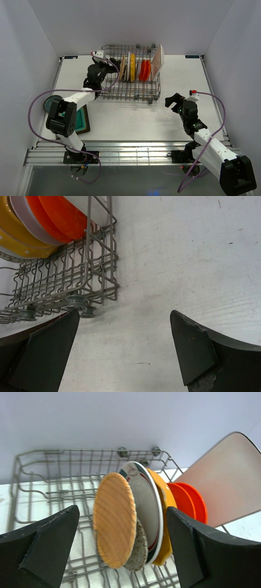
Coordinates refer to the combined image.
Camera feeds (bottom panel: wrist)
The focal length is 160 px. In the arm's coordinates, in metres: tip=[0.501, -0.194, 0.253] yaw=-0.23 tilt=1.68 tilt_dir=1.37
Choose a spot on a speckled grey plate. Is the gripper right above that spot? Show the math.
Speckled grey plate: pixel (140, 549)
Spot straight below the gripper: (96, 583)
Error right in the picture ≈ 0.056 m
Error up in the picture ≈ 0.023 m
Picture right, in the arm's axes = (cos(yaw), sin(yaw)) = (cos(-0.23), sin(-0.23)) = (0.974, -0.228)
Picture up, in the arm's axes = (-sin(yaw), cos(yaw)) = (0.228, 0.974)
Move = error right · picture right + error up · picture up = 0.056 · (0.974, -0.228) + 0.023 · (0.228, 0.974) = (0.060, 0.010) m
Goal = tip + move = (0.501, -0.194) + (0.060, 0.010) = (0.561, -0.184) m
Distance to move = √(0.060² + 0.010²) = 0.061 m
Lined up (within 0.02 m)? 0.061 ≥ 0.02, so no
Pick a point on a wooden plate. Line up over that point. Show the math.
Wooden plate: pixel (114, 518)
Spot straight below the gripper: (96, 583)
Error right in the picture ≈ 0.011 m
Error up in the picture ≈ 0.084 m
Picture right, in the arm's axes = (cos(yaw), sin(yaw)) = (cos(-0.23), sin(-0.23)) = (0.974, -0.228)
Picture up, in the arm's axes = (-sin(yaw), cos(yaw)) = (0.228, 0.974)
Move = error right · picture right + error up · picture up = 0.011 · (0.974, -0.228) + 0.084 · (0.228, 0.974) = (0.030, 0.079) m
Goal = tip + move = (0.501, -0.194) + (0.030, 0.079) = (0.531, -0.115) m
Distance to move = √(0.030² + 0.079²) = 0.085 m
Lined up already (within 0.02 m)? 0.085 ≥ 0.02, so no
